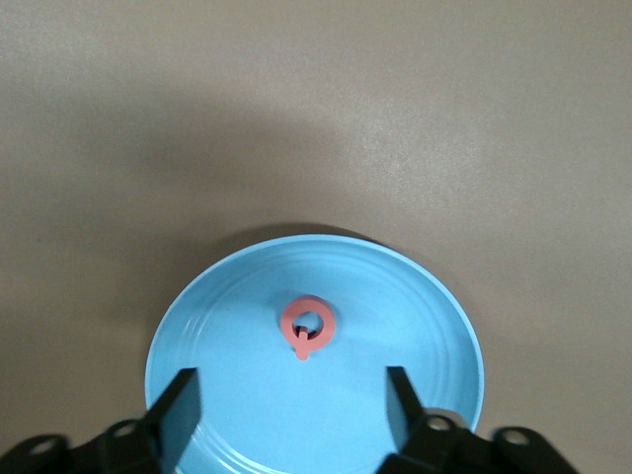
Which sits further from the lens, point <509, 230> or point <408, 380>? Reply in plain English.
That's point <509, 230>.
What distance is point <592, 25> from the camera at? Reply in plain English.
Looks like 20.0 cm.
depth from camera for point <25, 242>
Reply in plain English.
Around 21.8 cm.
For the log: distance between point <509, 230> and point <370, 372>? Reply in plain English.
Just about 11.9 cm.
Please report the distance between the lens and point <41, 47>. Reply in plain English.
Maybe 19.6 cm.
